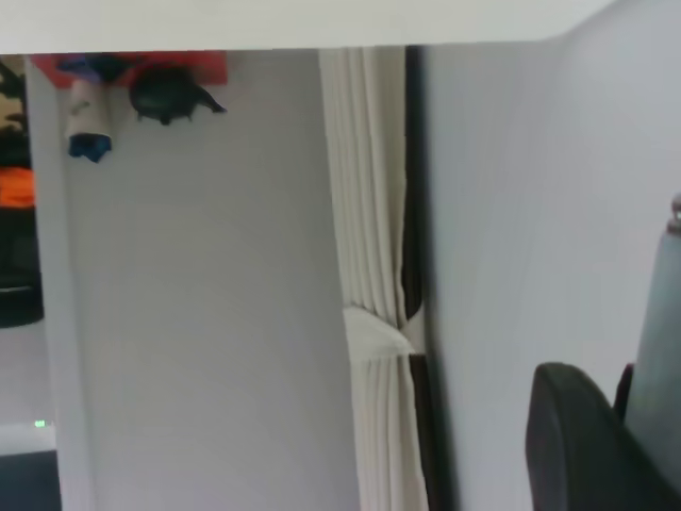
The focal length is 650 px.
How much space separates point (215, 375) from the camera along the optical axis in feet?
4.781

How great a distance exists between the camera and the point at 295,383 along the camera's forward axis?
146.8 centimetres

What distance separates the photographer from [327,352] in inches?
58.04

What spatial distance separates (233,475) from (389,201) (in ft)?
2.334

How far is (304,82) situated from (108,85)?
0.434 metres

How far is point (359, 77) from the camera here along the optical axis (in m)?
1.226

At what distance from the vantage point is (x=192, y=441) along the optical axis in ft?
4.751

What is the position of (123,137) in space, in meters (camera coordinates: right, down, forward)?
(-0.500, -0.281, 1.467)

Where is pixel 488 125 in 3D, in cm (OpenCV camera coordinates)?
(19.4, -19.0, 89.8)

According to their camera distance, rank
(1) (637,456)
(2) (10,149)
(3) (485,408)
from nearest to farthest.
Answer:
(1) (637,456) < (3) (485,408) < (2) (10,149)

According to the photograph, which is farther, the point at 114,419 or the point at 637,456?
the point at 114,419

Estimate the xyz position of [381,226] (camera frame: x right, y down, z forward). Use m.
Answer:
(0.063, -0.070, 1.221)

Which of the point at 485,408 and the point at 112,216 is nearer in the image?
the point at 485,408

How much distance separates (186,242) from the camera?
1.468m

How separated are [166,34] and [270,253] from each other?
3.011 feet

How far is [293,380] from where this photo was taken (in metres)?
1.468

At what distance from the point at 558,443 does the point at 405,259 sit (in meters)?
1.135

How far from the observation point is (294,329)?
1.472 m

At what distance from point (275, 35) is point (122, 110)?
0.981 m

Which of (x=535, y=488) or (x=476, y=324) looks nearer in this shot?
(x=535, y=488)

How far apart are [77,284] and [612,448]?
148.9cm

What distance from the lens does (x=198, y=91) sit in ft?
4.763

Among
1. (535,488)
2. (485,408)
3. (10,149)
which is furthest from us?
(10,149)
